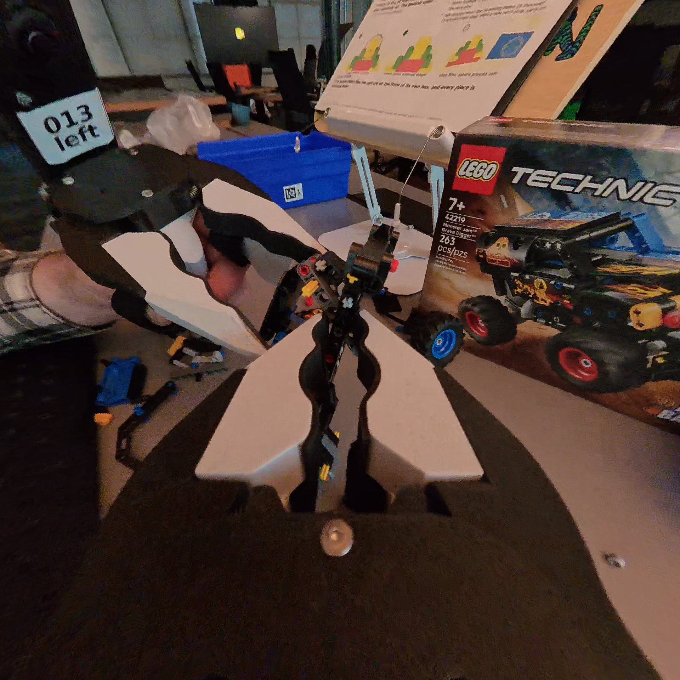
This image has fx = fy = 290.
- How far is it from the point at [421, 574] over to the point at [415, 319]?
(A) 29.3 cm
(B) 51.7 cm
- (A)
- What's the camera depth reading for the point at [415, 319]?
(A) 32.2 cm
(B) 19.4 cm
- (A)
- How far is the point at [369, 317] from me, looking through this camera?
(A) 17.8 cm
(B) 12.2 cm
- (B)
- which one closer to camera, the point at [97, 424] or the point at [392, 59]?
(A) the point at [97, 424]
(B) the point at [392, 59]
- (A)
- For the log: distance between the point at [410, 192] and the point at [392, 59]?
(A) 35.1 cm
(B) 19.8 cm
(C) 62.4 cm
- (A)
